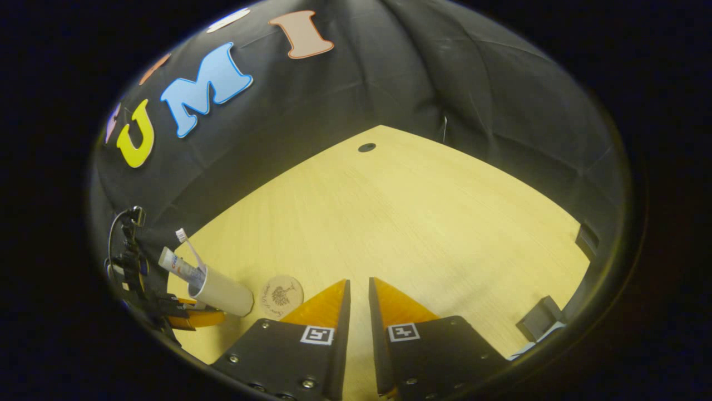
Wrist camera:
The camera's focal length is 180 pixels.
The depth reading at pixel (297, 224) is thirty-five centimetres.
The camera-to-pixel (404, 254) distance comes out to twenty-four centimetres.
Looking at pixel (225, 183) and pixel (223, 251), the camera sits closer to pixel (223, 251).
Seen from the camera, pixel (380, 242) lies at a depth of twenty-six centimetres.
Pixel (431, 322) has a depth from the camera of seven centimetres.
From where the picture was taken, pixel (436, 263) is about twenty-one centimetres away.
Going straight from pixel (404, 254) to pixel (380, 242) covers four centimetres.
